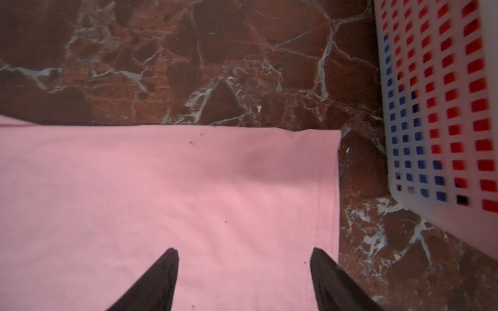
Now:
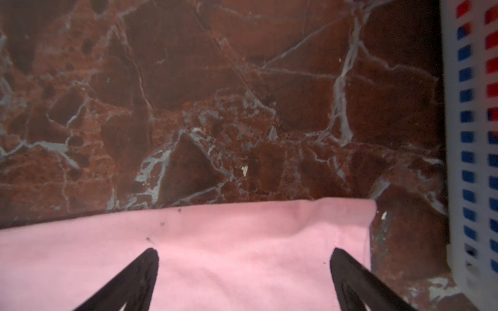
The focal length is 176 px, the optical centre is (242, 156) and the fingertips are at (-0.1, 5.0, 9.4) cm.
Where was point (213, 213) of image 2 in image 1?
[236, 130]
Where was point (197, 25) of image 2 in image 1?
[237, 16]
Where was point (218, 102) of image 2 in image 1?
[245, 63]
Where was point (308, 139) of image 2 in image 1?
[301, 93]
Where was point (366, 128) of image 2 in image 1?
[336, 92]
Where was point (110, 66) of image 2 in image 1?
[180, 31]
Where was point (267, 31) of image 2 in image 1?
[279, 26]
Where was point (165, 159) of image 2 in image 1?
[207, 94]
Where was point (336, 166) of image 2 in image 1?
[317, 113]
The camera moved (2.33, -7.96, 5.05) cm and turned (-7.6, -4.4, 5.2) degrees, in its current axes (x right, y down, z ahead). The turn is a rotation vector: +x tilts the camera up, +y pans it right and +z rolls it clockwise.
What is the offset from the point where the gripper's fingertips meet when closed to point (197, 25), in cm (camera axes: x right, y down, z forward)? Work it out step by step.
In image 1: (237, 16)
Lens distortion: small, but non-square pixels can throw off triangulation
Depth by eye ≈ 11.0 cm
Right of the camera ≈ -2.8 cm
Down from the camera ≈ -7.7 cm
Offset = (right, down, depth) − fingertips = (-2.8, -7.7, 11.0) − (-0.1, 5.0, 9.4) = (-2.7, -12.7, 1.6) cm
Is that point where the fingertips would close? no
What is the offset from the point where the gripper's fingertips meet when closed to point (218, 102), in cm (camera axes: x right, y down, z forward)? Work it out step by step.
In image 1: (245, 63)
Lens distortion: small
With the camera's turn undone = (245, 63) rotated by (7.6, 4.4, -5.2) degrees = (249, 30)
Parallax in y = 30 − 102 = -72 px
Pixels from centre = 30 − 156 = -126 px
Depth = (focal length × move down − pixels from centre × move ahead) / parallax = (176 × (-7.96) − (-126) × 5.05) / (-72) = (-1400.96 − (-636.3)) / (-72) = -764.66 / (-72) = 10.6 cm
Right of the camera ≈ -1.5 cm
Down from the camera ≈ -3.0 cm
Offset = (right, down, depth) − fingertips = (-1.5, -3.0, 10.6) − (-0.1, 5.0, 9.4) = (-1.4, -8.0, 1.2) cm
Is that point where the fingertips would close? no
